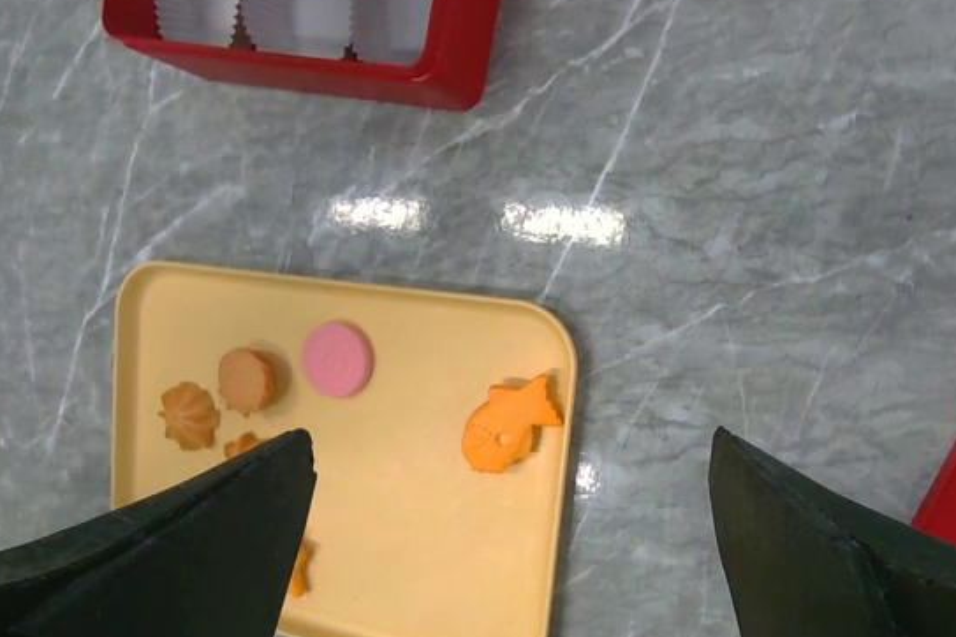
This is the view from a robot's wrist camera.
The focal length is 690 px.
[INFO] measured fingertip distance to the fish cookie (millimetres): 213
